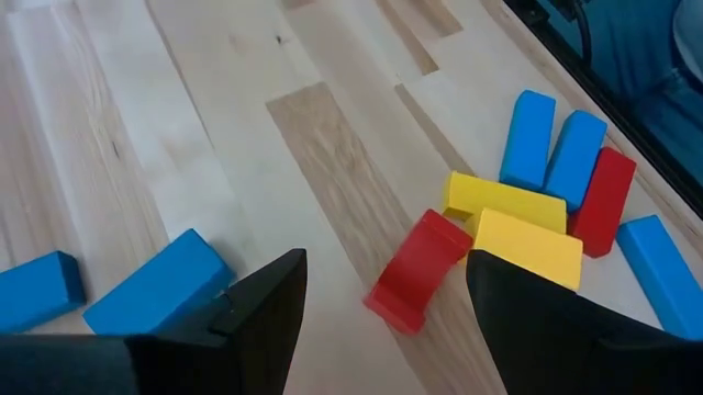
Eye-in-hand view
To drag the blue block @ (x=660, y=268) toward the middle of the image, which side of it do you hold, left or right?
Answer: left
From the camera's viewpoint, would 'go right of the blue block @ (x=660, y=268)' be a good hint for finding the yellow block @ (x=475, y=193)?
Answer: no
